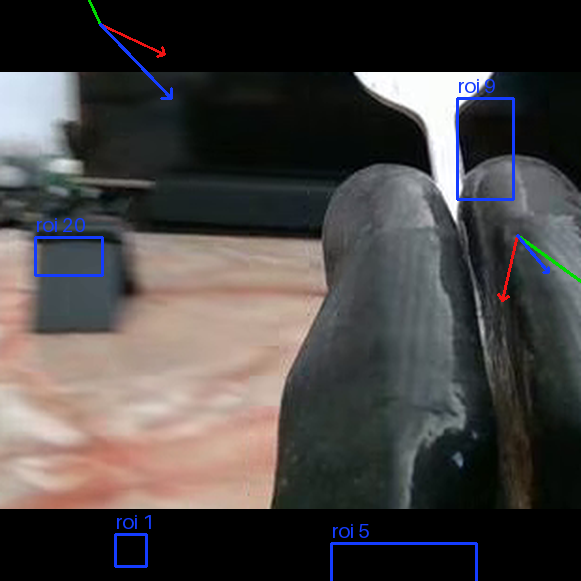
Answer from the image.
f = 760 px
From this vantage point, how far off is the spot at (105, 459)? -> Around 0.435m
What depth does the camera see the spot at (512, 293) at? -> Around 0.070m
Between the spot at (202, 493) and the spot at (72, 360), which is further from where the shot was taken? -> The spot at (72, 360)
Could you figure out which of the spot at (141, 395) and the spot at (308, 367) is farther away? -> The spot at (141, 395)
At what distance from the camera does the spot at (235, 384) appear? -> Around 0.511m
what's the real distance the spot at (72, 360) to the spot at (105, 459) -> Around 0.134m
